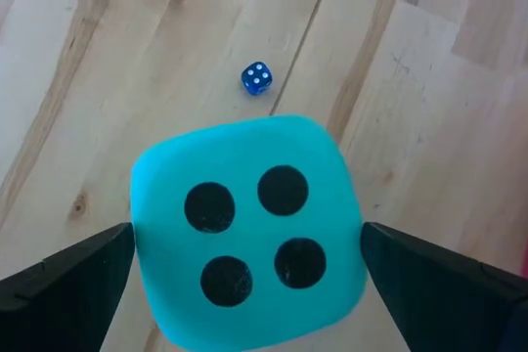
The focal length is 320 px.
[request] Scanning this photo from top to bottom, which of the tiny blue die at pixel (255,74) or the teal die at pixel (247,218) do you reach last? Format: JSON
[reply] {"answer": "the teal die"}
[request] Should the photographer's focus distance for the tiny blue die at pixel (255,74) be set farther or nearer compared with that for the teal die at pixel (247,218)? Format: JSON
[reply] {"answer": "farther"}
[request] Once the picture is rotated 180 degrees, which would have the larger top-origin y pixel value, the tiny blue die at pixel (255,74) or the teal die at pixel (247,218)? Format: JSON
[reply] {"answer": "the tiny blue die"}
